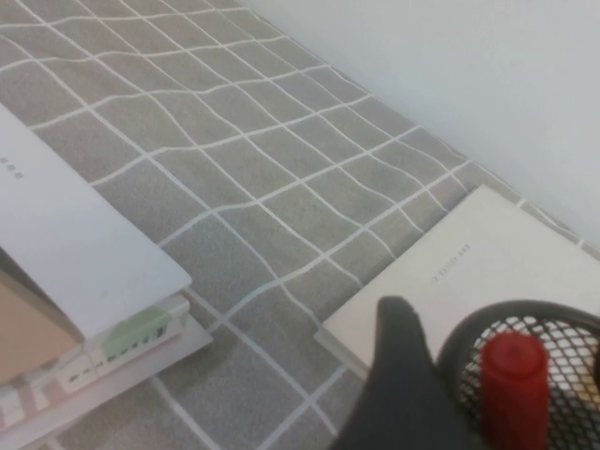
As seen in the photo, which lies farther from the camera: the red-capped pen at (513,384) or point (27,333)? Point (27,333)
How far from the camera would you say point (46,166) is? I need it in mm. Around 230 millimetres
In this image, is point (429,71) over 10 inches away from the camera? Yep
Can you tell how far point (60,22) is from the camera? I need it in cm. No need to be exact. Around 36 centimetres
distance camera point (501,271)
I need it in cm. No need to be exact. Around 32 centimetres
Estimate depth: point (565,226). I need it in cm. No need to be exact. Around 40 centimetres
